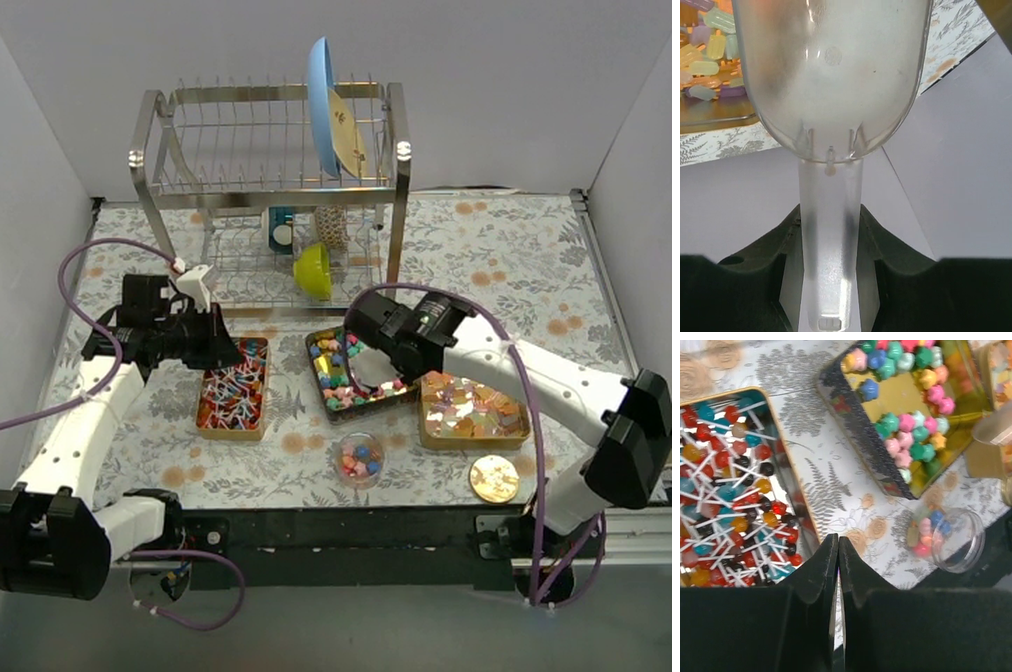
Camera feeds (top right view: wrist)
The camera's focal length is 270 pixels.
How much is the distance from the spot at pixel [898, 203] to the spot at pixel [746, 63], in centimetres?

70.6 centimetres.

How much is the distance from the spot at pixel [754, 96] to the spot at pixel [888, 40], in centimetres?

4.4 centimetres.

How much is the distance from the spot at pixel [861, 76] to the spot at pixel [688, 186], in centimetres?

51.5 centimetres.

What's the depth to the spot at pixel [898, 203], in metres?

0.752 metres.

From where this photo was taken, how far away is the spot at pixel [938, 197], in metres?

0.702 metres.

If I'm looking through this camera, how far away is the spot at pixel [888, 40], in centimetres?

8.0 centimetres.

